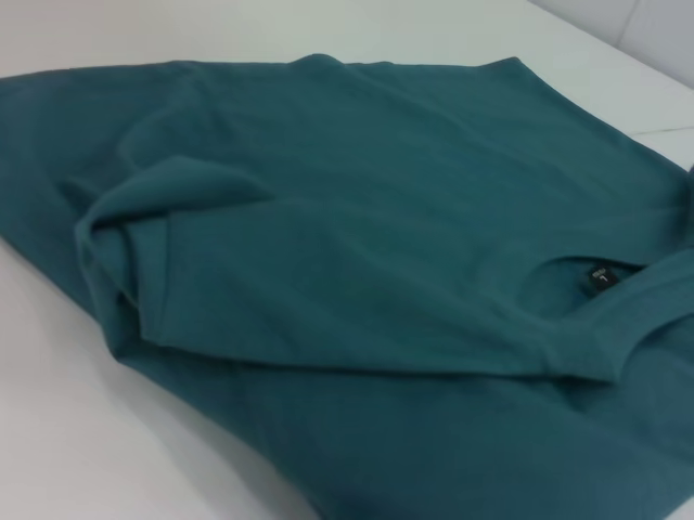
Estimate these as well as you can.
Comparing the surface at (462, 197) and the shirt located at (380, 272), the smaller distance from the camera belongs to the shirt located at (380, 272).
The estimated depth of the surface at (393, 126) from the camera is 48 centimeters.
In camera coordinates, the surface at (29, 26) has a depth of 47 centimeters.
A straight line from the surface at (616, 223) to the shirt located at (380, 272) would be 20 centimeters long.
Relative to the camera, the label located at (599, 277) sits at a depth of 38 centimeters.
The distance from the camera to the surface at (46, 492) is 20 centimeters.
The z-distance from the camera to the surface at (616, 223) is 44 centimeters.
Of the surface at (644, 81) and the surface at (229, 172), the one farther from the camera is the surface at (644, 81).
